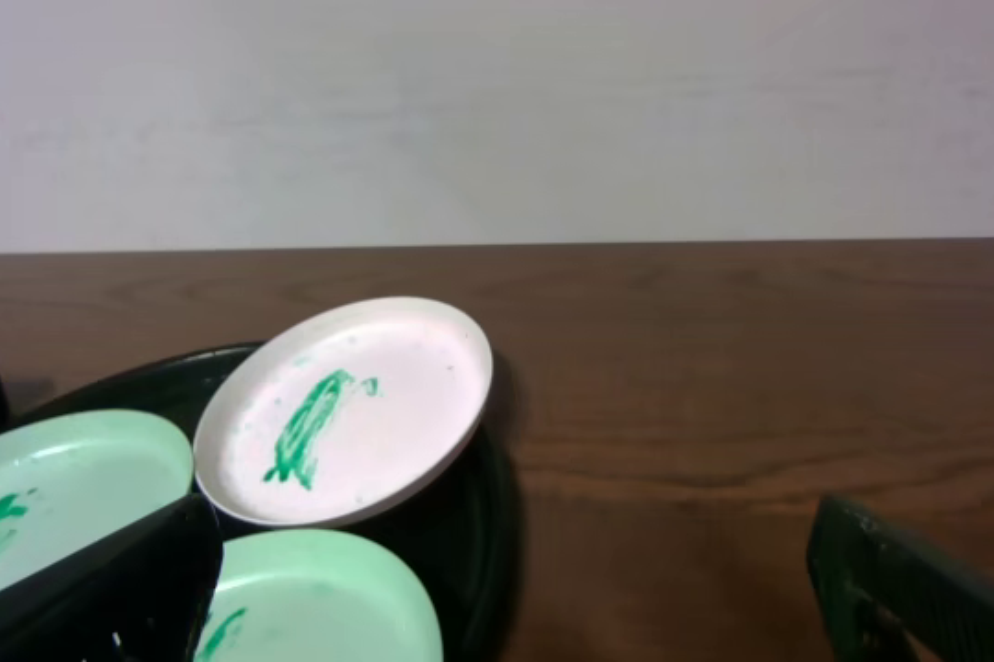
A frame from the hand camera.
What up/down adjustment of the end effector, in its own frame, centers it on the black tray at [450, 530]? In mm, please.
149 down
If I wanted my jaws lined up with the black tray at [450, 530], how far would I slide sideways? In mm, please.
29 to the left
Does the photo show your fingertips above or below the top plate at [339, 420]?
below
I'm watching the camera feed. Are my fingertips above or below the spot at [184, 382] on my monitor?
below
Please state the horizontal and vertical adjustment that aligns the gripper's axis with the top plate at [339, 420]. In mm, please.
102 to the left, then 130 down
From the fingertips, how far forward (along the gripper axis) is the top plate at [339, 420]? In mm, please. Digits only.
234
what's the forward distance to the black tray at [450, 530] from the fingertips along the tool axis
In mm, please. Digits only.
162
